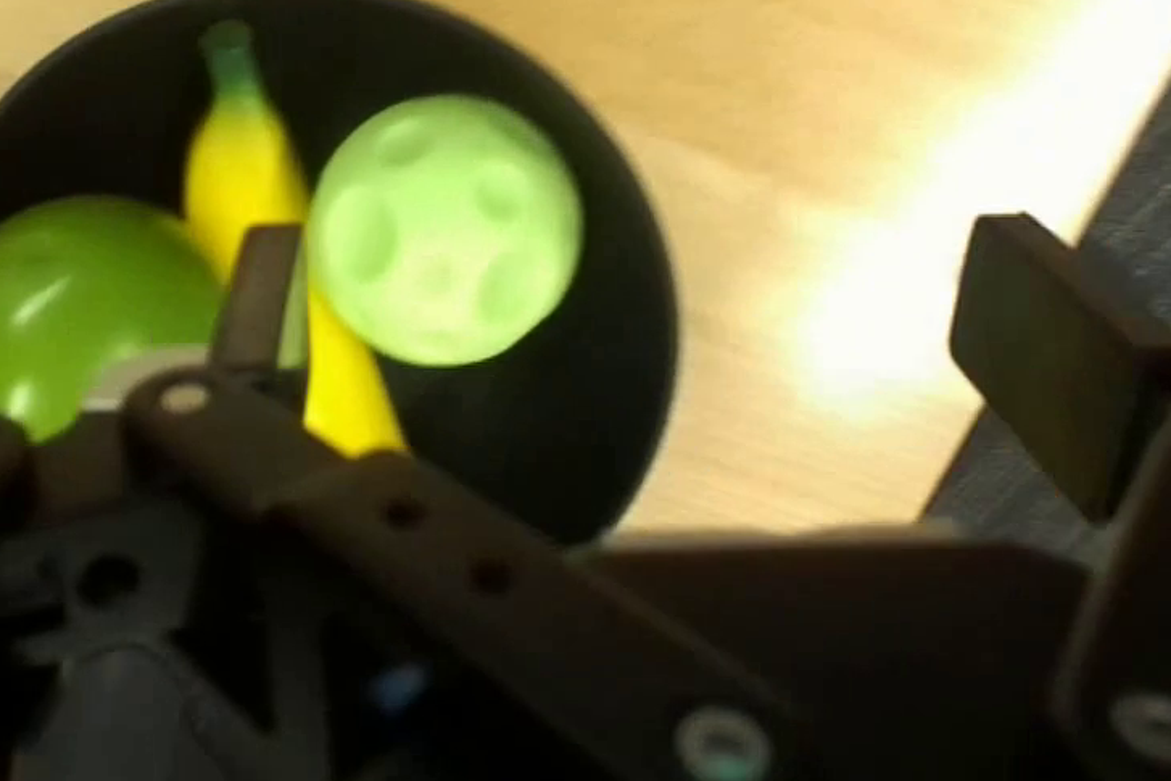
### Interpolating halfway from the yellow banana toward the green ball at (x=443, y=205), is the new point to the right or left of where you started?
right

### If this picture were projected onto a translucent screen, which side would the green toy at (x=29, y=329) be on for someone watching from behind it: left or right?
right

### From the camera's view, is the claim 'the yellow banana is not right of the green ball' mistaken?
no

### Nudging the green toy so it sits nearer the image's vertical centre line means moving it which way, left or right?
right

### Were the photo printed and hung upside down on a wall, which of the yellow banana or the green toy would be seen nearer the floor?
the yellow banana

